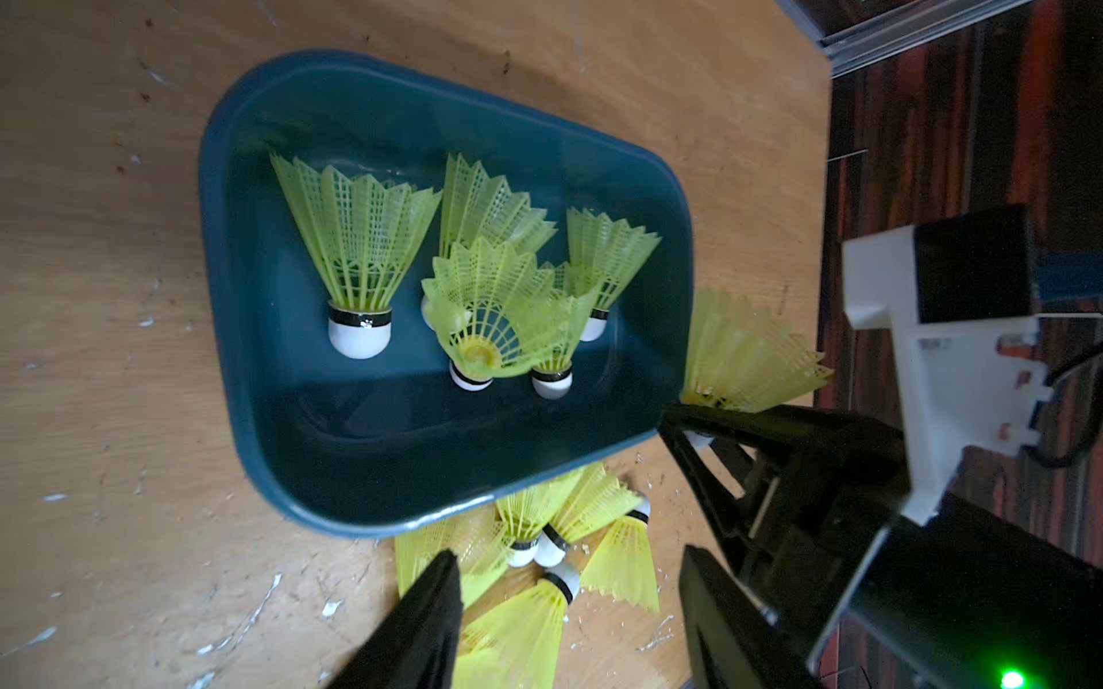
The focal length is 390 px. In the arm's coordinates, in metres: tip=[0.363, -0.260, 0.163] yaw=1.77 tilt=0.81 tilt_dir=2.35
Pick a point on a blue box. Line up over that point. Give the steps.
Blue box: at (369, 448)
Spot straight below the gripper: (379, 435)
Gap right in the picture ≈ -0.005 m
Gap up in the picture ≈ -0.005 m
Picture right, in the arm's axes = (cos(yaw), sin(yaw)) = (cos(1.77), sin(1.77)) = (-0.198, 0.980)
Picture up, in the arm's axes = (-sin(yaw), cos(yaw)) = (-0.980, -0.198)
Move = gap right · picture right + gap up · picture up = -0.005 · (-0.198, 0.980) + (-0.005) · (-0.980, -0.198) = (0.006, -0.004) m
Target = tip + move = (0.363, -0.260) + (0.006, -0.004) = (0.369, -0.264) m
Distance to move = √(0.006² + (-0.004)²) = 0.007 m
Lined up before the move (within 0.02 m)? 0.007 < 0.02, so yes
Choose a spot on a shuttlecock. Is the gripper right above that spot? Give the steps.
Shuttlecock: at (362, 221)
Spot straight below the gripper: (379, 435)
Gap right in the picture ≈ -0.018 m
Gap up in the picture ≈ 0.093 m
Picture right, in the arm's axes = (cos(yaw), sin(yaw)) = (cos(1.77), sin(1.77)) = (-0.198, 0.980)
Picture up, in the arm's axes = (-sin(yaw), cos(yaw)) = (-0.980, -0.198)
Move = gap right · picture right + gap up · picture up = -0.018 · (-0.198, 0.980) + 0.093 · (-0.980, -0.198) = (-0.088, -0.036) m
Target = tip + move = (0.363, -0.260) + (-0.088, -0.036) = (0.275, -0.296) m
Distance to move = √((-0.088)² + (-0.036)²) = 0.095 m
Lined up (within 0.02 m)? 0.095 ≥ 0.02, so no
